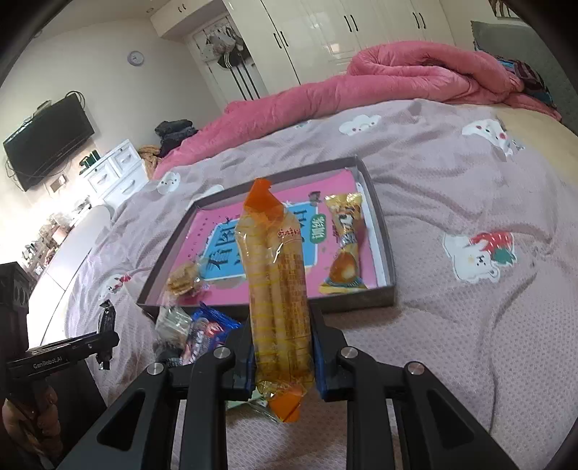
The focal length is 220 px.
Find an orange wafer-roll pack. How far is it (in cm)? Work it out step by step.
Location: (278, 289)
Edges: (249, 294), (306, 286)
Size in the image = √((306 - 249)² + (294 - 286)²) = 58 px
Real size ≈ 2.5 cm
Depth = focal length × real size / size in the image = 220 × 2.5 / 58 = 9.5 cm
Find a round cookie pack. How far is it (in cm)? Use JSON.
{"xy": [183, 277], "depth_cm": 24.3}
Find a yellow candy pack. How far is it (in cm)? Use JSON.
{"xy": [345, 246], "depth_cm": 18.4}
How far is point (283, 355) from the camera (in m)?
0.086
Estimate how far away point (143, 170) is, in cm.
141.3
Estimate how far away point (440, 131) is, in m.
0.292
